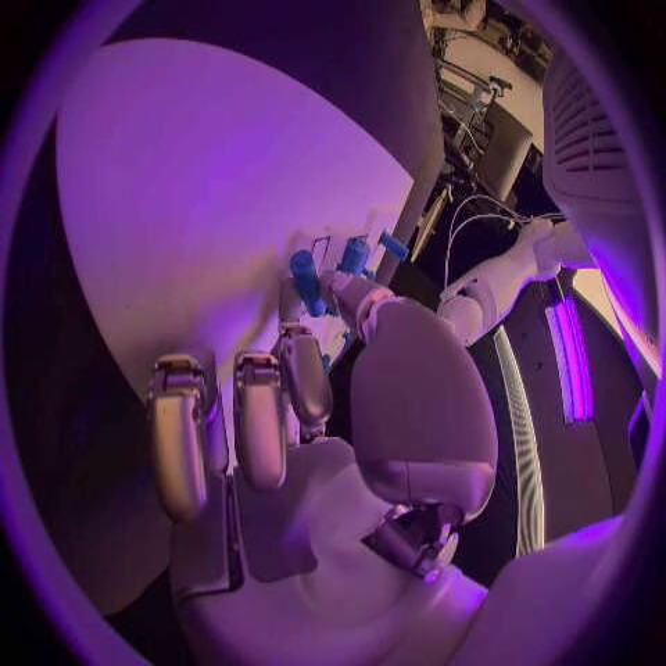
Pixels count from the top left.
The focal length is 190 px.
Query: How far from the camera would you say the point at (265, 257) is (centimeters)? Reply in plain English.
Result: The depth of the point at (265, 257) is 10.4 centimeters.
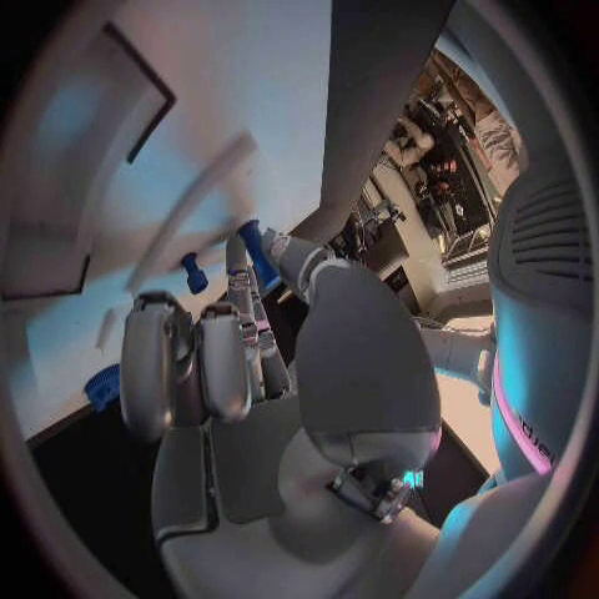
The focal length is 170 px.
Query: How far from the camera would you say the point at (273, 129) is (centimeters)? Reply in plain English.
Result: The depth of the point at (273, 129) is 7.3 centimeters.
